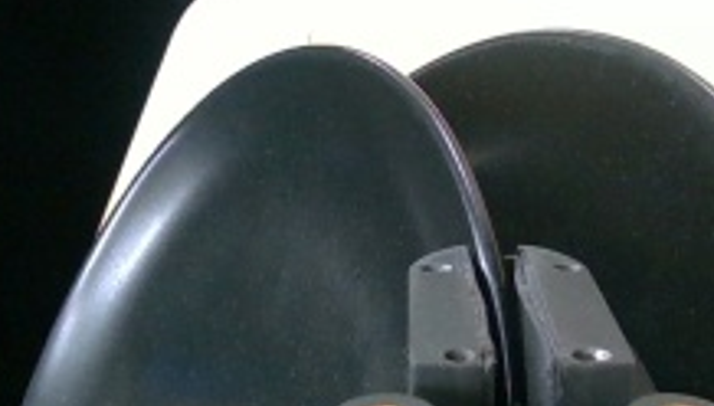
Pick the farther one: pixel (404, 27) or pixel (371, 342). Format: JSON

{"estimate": "pixel (404, 27)"}

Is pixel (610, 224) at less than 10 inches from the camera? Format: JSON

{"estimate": true}

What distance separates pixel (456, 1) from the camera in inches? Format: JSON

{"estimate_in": 11.0}

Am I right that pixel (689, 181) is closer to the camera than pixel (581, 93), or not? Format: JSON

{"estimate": true}

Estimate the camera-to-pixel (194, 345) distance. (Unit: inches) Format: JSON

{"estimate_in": 8.4}

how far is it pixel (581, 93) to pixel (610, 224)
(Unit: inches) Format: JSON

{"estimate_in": 1.1}

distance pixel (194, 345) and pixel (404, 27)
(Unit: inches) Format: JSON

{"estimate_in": 6.5}

